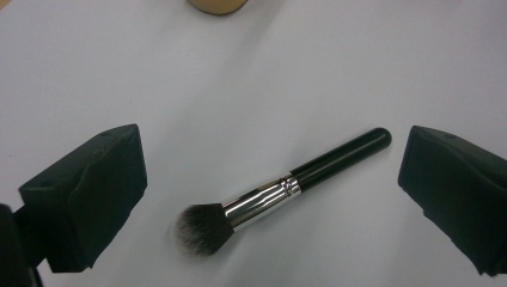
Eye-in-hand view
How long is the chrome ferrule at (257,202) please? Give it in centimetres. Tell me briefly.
About 5.0 centimeters.
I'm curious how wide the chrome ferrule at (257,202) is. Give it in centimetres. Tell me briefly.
1.7 centimeters or so.
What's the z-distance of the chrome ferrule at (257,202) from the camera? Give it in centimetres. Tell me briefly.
About 16.7 centimeters from the camera.
